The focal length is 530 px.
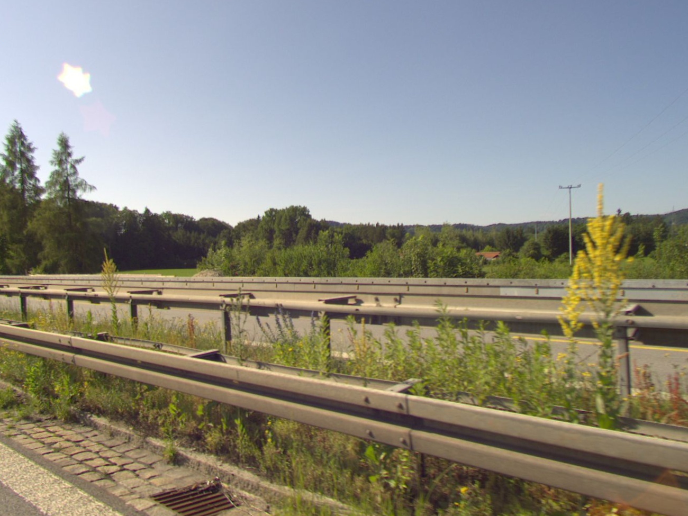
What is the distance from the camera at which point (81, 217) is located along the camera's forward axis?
43951 millimetres

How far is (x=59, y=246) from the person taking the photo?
42.9 metres

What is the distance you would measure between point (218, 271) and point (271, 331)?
66.4 ft

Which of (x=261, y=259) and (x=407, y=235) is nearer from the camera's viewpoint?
(x=407, y=235)

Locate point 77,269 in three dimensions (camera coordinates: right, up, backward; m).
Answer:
(-23.10, -0.98, -43.76)

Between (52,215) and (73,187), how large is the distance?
2997mm

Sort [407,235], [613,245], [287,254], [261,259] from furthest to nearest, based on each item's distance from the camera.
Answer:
[261,259] > [287,254] > [407,235] > [613,245]

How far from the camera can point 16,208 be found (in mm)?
54706

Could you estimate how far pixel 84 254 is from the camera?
4379 cm

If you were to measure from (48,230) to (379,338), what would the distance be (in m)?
43.2

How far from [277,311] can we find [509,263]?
14.6 meters

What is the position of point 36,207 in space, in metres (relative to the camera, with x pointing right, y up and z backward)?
(-30.13, 4.79, -49.16)

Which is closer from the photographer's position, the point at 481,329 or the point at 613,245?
the point at 613,245

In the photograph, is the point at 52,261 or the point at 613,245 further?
the point at 52,261

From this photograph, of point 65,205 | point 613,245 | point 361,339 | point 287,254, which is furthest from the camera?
point 65,205

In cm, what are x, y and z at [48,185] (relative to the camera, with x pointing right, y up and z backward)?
(-2605, 623, -4445)

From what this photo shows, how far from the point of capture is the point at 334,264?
76.5ft

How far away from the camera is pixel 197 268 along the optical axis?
3027 centimetres

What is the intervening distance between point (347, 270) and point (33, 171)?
4295 centimetres

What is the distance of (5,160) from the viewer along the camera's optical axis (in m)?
48.4

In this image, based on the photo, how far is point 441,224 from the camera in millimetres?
20207

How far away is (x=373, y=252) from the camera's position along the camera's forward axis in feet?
71.1

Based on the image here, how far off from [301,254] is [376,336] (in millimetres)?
15809
